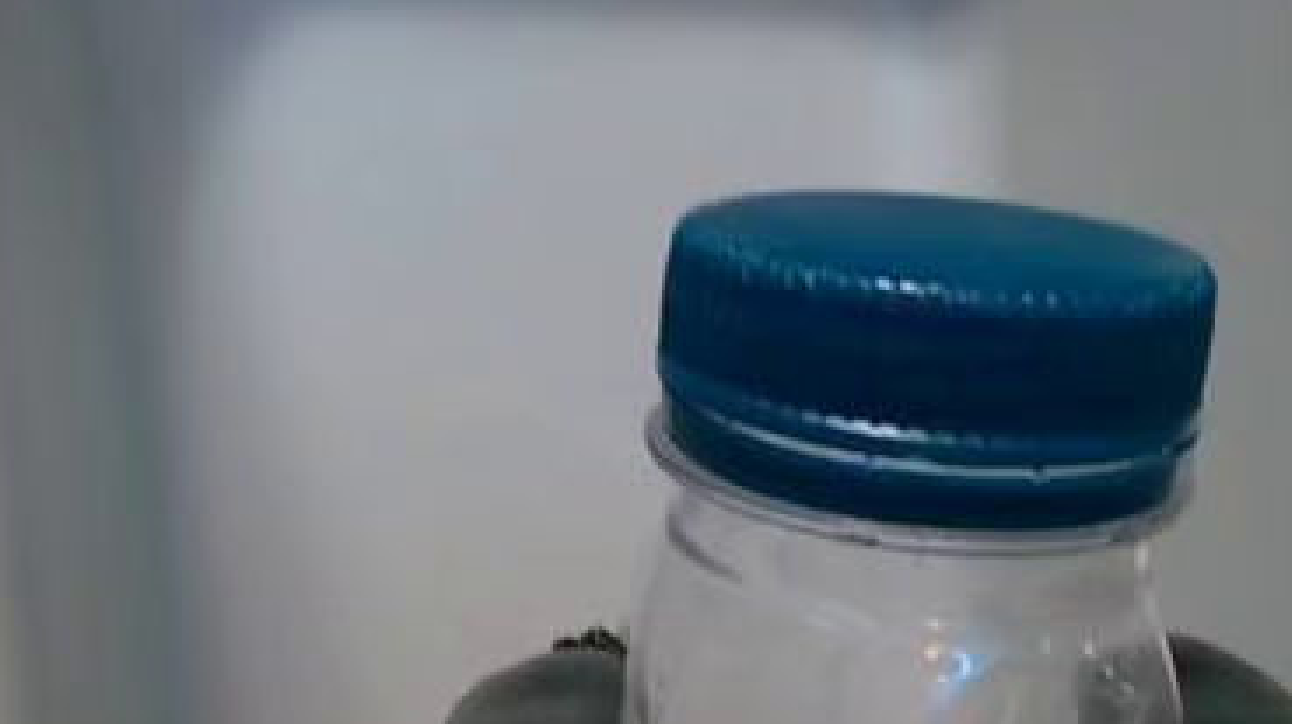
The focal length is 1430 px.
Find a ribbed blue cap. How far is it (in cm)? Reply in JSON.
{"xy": [936, 348], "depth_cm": 6.7}
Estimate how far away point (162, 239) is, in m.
0.14
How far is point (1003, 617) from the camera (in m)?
0.07
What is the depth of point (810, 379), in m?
0.07
